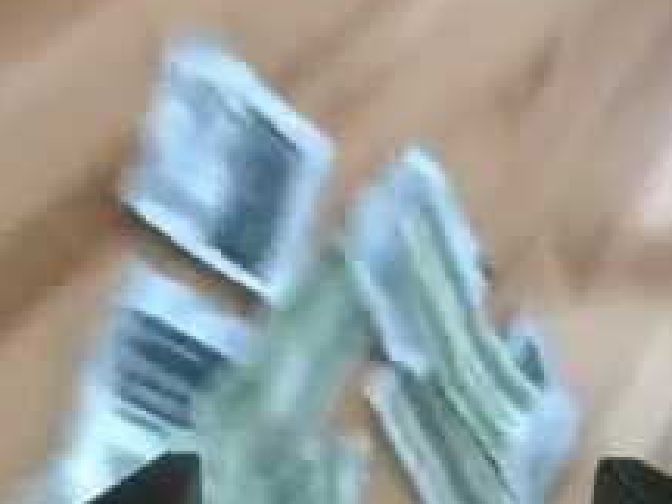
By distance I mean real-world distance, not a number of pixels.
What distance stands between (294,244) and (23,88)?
8.2 centimetres

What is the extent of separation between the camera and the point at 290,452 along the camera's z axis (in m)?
0.25

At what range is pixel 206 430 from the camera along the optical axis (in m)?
0.23

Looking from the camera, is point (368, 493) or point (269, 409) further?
point (368, 493)

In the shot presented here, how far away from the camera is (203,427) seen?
22.5cm

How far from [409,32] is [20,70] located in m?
0.14

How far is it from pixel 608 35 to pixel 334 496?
233 mm

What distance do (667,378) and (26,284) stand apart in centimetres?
32.1

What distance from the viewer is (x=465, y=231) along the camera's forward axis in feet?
1.03

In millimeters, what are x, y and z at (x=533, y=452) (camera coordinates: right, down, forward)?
(66, 68, 339)

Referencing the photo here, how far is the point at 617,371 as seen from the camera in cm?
39.9

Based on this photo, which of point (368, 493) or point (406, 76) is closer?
point (368, 493)

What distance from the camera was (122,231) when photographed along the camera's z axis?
0.21 meters

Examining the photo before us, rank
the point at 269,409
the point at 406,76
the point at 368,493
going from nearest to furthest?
1. the point at 269,409
2. the point at 368,493
3. the point at 406,76

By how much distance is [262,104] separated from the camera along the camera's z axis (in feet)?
0.82

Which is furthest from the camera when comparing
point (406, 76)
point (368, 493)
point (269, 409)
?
point (406, 76)

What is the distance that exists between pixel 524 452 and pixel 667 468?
131mm

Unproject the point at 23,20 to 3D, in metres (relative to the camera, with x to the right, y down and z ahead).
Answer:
(-0.061, -0.045, 0.198)

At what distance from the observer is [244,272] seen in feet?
0.79

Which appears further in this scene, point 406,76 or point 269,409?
point 406,76

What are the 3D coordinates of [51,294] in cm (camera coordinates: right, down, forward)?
(-5.7, 0.9, 19.9)

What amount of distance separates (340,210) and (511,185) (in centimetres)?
9.1

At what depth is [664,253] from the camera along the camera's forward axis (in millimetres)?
441
